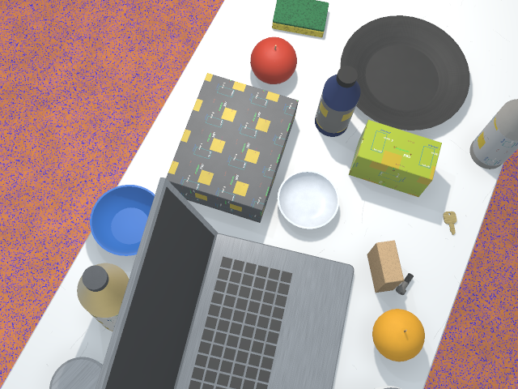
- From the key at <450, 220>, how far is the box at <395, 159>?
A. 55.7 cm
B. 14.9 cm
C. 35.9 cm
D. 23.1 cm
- B.
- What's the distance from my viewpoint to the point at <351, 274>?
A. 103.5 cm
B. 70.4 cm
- A.
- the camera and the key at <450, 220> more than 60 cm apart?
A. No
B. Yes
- B.
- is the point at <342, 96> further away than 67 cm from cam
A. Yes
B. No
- A.
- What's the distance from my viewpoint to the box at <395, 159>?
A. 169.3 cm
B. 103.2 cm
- B.
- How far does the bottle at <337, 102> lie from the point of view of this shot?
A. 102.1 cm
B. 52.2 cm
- A.
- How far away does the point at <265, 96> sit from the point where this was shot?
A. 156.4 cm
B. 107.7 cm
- B.
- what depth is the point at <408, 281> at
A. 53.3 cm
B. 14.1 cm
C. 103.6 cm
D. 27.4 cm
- C.
